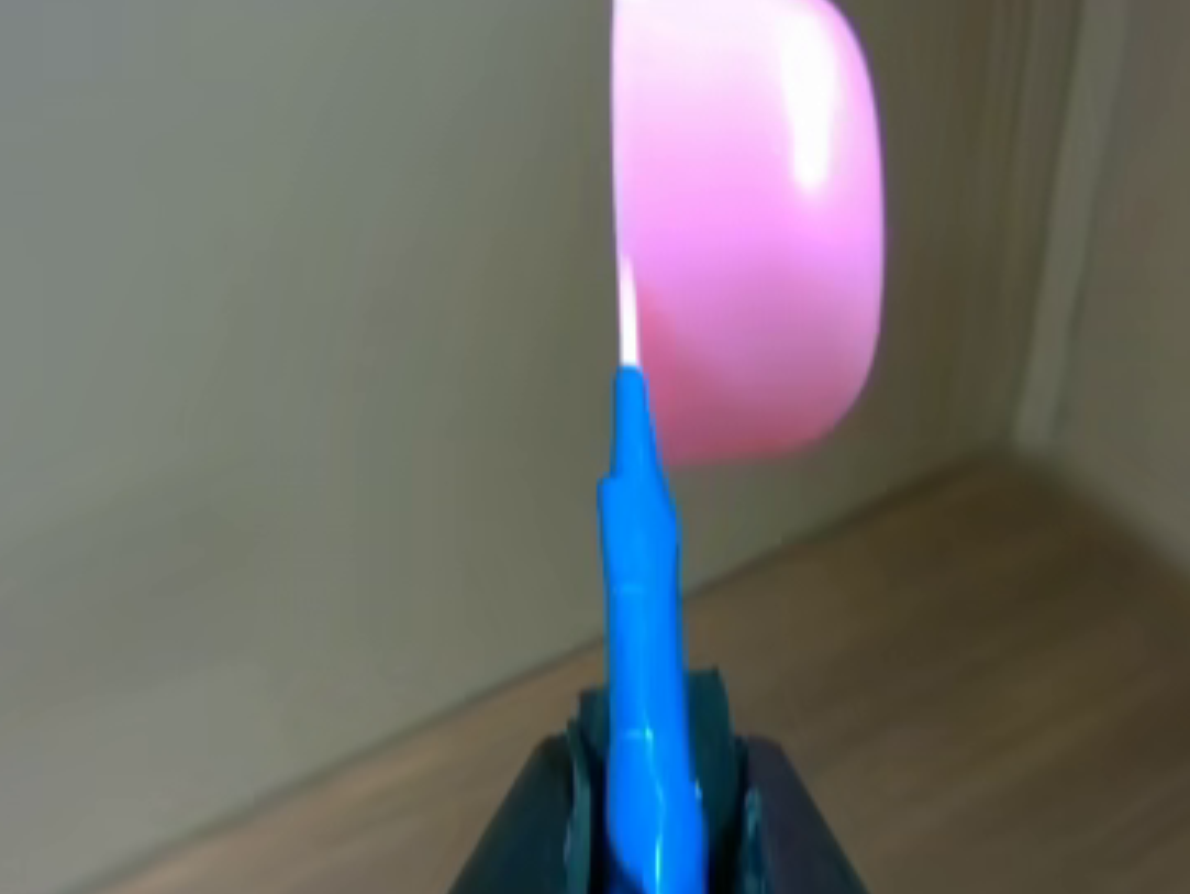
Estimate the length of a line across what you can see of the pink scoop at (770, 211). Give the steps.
Real size: about 3.4 cm
Edges: (618, 211), (881, 211)
Apparent size = 881 - 618 = 263 px
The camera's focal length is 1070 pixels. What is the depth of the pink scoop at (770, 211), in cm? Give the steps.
Distance from the camera = focal length * real size / apparent size = 1070 * 3.4 / 263 = 13.8 cm
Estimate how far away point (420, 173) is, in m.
0.440
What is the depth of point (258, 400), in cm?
45.5
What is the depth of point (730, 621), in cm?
64.8
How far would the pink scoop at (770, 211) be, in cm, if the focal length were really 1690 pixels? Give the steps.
Distance from the camera = focal length * real size / apparent size = 1690 * 3.4 / 263 = 21.8 cm
